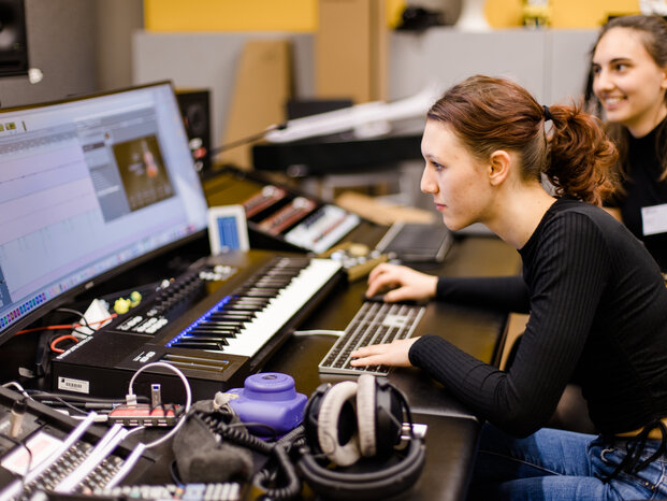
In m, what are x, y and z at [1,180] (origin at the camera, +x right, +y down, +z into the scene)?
(-0.60, -0.13, 1.36)

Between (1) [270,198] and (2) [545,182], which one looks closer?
(2) [545,182]

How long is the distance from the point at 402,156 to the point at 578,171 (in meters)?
1.73

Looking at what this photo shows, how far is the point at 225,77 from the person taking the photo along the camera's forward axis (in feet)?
13.2

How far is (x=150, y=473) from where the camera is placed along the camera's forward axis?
3.49 ft

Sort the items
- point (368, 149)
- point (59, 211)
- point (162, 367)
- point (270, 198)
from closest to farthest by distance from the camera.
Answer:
point (162, 367) → point (59, 211) → point (270, 198) → point (368, 149)

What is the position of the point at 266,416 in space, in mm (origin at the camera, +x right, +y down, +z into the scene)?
(-102, 255, 1151)

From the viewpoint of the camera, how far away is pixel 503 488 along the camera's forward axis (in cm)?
142

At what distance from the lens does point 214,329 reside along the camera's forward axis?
143 centimetres

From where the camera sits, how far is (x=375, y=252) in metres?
2.08

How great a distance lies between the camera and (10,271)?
1353 mm

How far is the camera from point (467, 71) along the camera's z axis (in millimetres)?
2940

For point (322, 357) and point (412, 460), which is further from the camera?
point (322, 357)

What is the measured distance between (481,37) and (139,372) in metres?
2.17

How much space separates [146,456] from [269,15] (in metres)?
3.82

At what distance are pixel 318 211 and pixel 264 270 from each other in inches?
23.8

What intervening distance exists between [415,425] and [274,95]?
3047mm

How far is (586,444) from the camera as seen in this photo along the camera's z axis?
1472mm

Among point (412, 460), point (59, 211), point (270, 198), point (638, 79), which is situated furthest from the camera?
point (270, 198)

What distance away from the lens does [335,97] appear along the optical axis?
12.5ft

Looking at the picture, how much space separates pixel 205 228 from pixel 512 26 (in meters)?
2.06

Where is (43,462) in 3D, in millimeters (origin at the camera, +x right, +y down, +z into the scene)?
(-395, 289, 1027)

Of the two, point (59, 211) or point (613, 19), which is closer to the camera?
point (59, 211)
